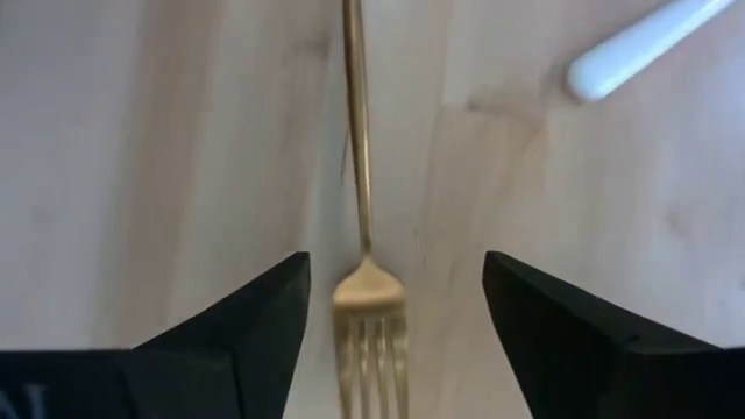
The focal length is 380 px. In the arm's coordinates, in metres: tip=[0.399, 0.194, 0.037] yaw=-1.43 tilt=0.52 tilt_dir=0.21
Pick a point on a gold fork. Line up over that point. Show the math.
Gold fork: pixel (368, 295)
Spot straight below the gripper: (401, 270)
Offset right in the image: about -0.012 m
Offset up in the image: about -0.008 m
Image right, in the arm's axes = (cos(yaw), sin(yaw)) = (cos(-1.43), sin(-1.43)) = (0.140, -0.990)
Image up, in the arm's axes = (-sin(yaw), cos(yaw)) = (0.990, 0.140)
Move = offset right * image right + offset up * image up = -0.012 * (0.140, -0.990) + (-0.008) * (0.990, 0.140) = (-0.010, 0.011) m
New position = tip + move = (0.399, 0.194) + (-0.010, 0.011) = (0.389, 0.205) m
Length of the move = sqrt((-0.010)^2 + 0.011^2) = 0.015 m
Already lined up (within 0.02 m)? 0.015 < 0.02, so yes
